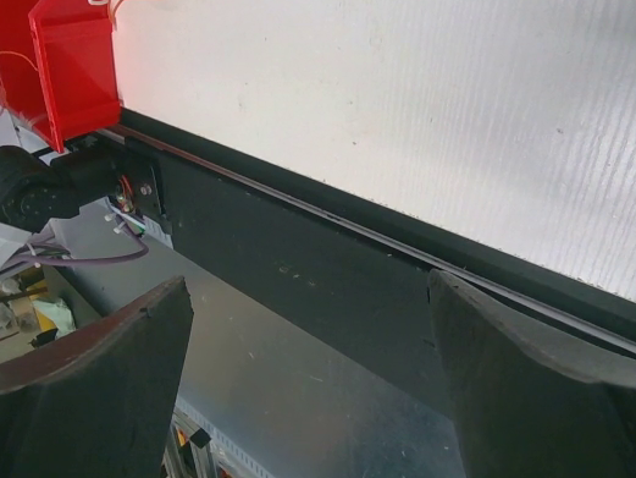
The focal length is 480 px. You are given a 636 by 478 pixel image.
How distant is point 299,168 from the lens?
0.383 metres

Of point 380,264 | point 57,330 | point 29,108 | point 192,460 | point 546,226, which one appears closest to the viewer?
point 546,226

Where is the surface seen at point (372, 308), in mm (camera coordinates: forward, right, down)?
(393, 45, 57)

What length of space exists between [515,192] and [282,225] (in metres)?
0.208

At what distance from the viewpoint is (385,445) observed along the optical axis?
47.1 cm

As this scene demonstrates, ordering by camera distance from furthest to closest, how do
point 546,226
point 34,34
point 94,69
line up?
point 94,69 > point 34,34 > point 546,226

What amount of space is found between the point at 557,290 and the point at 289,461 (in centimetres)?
46.8

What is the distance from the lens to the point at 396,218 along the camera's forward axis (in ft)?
1.128

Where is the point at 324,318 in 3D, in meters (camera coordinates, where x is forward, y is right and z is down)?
(0.440, 0.006, 0.073)

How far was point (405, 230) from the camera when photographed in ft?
1.128

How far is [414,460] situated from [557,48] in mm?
373

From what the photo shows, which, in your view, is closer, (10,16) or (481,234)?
(481,234)

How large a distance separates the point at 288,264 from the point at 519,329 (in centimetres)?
35.0

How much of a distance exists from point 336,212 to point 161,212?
25.4 cm

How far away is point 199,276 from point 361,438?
10.05 inches

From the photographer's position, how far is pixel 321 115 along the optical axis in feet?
1.130

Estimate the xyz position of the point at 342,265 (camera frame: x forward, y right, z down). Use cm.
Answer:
(39.5, 2.0, 2.2)

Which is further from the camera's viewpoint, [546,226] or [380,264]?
[380,264]

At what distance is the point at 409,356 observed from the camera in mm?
389

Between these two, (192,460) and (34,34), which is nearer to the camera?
(34,34)

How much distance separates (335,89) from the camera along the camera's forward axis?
1.073ft

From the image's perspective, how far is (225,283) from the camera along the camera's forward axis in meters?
0.532

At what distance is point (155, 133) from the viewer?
1.650ft
